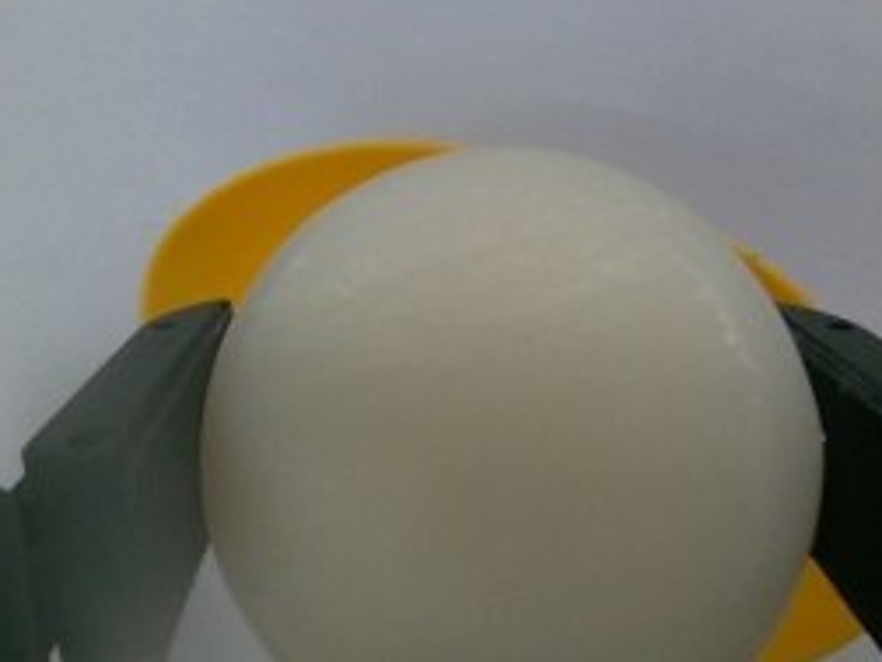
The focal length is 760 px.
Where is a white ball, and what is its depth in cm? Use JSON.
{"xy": [512, 418], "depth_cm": 6.5}
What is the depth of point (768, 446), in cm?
6.7
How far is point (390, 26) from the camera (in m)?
0.20
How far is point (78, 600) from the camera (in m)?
0.07
